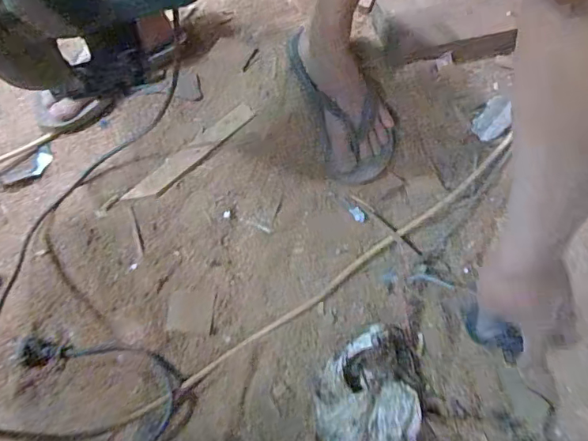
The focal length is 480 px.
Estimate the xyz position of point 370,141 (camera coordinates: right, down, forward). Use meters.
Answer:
(0.115, -0.121, 0.737)

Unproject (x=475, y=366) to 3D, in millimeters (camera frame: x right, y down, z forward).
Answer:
(232, 187, 634)

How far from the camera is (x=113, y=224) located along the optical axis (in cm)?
68.3

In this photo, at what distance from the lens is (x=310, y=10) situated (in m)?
0.863

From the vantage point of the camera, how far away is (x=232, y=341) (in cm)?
63.2

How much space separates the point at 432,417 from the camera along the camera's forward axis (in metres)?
0.602

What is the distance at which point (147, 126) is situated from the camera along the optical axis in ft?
2.443

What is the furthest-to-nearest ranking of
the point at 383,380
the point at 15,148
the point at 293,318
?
the point at 15,148, the point at 293,318, the point at 383,380

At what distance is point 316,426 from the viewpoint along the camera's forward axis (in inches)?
23.27

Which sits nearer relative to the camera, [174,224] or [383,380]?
[383,380]

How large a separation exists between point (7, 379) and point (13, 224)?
219 mm

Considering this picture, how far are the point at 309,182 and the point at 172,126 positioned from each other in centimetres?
23.6

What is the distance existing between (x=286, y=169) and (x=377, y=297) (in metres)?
0.231

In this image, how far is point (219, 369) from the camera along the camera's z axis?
617 millimetres

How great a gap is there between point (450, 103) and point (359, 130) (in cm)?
16.6

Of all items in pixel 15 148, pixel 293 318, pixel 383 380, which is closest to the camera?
pixel 383 380

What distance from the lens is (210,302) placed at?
2.125ft

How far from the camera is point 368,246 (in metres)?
0.689

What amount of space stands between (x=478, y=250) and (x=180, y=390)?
0.446m

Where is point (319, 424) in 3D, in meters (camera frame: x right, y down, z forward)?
(0.030, 0.245, 0.584)

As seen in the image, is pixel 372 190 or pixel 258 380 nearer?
pixel 258 380

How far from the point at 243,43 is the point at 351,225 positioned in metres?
0.377
